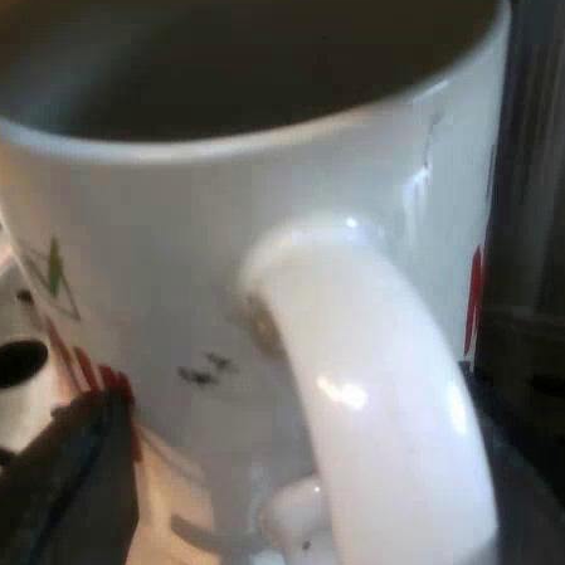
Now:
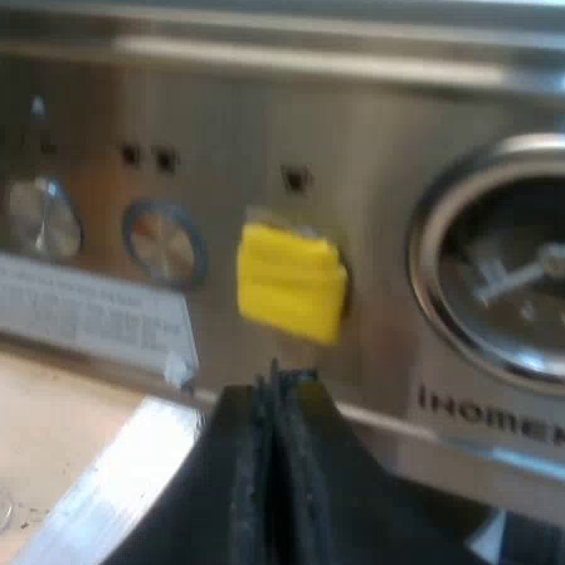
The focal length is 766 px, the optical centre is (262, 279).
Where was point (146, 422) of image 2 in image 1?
out of view
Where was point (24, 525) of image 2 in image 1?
out of view
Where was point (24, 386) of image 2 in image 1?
out of view
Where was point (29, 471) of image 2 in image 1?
out of view
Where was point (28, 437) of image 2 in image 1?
out of view
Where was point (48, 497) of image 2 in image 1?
out of view
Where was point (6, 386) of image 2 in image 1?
out of view
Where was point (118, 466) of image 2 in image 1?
out of view
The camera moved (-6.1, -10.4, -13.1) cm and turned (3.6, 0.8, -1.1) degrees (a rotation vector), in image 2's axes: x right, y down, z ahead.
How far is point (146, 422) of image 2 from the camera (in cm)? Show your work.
In image 1: out of view, so can't triangulate
Depth ≈ 42.9 cm
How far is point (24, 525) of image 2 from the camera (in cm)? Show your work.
In image 1: out of view, so can't triangulate
Depth ≈ 44.1 cm
